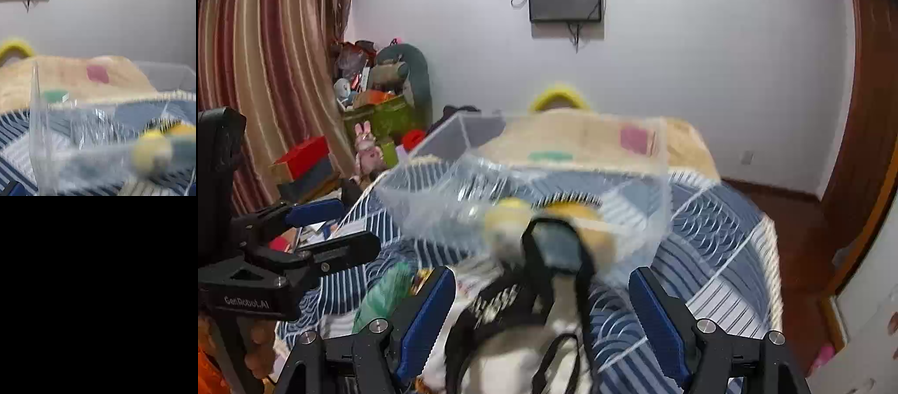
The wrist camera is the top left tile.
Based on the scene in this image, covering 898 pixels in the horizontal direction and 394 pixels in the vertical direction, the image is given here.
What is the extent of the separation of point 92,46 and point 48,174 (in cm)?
157.6

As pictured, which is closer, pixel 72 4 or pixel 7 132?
pixel 7 132

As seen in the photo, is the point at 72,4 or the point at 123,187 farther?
the point at 72,4

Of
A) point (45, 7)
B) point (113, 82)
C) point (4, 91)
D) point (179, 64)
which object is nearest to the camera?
point (4, 91)

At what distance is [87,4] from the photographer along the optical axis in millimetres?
1470

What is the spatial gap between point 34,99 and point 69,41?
1.450 metres

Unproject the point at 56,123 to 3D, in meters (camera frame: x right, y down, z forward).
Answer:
(-0.059, 0.035, 0.280)

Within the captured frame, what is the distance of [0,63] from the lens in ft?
4.680

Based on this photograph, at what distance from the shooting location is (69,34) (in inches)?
60.65

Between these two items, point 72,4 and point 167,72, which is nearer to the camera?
point 167,72

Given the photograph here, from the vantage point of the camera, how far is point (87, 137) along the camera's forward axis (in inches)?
9.16

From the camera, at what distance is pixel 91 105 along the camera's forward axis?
32.0 cm

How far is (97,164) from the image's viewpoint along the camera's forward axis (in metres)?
0.171

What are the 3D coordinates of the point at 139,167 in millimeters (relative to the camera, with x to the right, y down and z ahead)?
(43, 72, 196)

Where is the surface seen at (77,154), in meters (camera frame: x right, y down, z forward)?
(-0.017, 0.045, 0.155)

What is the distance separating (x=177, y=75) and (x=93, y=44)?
1390 mm

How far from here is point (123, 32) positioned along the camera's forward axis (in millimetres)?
1680

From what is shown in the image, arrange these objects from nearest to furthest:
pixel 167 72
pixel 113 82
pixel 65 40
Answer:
pixel 167 72
pixel 113 82
pixel 65 40

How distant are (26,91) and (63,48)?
1052mm

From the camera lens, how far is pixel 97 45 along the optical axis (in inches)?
65.70

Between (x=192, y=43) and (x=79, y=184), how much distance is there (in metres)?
2.184

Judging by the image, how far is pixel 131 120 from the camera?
304 mm

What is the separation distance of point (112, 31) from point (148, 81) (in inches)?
56.18
